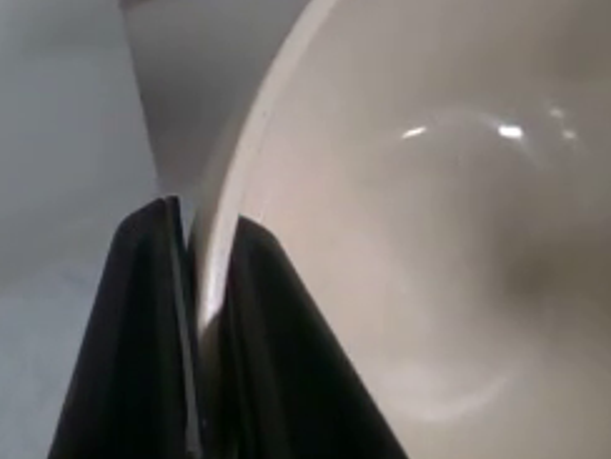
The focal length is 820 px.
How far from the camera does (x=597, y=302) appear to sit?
192 millimetres

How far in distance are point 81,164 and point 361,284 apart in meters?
0.301

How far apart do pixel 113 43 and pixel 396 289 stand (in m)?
0.198

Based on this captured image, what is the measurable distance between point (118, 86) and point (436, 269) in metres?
0.229

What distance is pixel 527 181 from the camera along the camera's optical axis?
18.7cm

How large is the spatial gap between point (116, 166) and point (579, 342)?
1.081ft

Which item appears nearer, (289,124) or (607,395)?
(289,124)

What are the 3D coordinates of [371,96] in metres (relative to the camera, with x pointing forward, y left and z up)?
(0.164, -0.012, 0.025)

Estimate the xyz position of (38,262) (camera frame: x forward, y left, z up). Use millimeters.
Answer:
(591, 200, -24)

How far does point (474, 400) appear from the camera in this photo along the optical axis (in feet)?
0.616

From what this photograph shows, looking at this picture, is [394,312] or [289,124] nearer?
[289,124]

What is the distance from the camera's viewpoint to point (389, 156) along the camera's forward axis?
0.175 metres

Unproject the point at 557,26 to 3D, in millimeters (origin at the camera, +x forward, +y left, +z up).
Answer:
(169, -46, 38)

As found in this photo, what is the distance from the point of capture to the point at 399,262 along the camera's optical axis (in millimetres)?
180

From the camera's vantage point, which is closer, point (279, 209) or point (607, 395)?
point (279, 209)

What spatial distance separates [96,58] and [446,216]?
200 millimetres

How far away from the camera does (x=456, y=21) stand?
161 mm

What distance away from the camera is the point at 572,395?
0.625 feet

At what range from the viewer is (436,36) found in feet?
0.530

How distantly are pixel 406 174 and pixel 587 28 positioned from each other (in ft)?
0.138

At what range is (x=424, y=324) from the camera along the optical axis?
184 mm
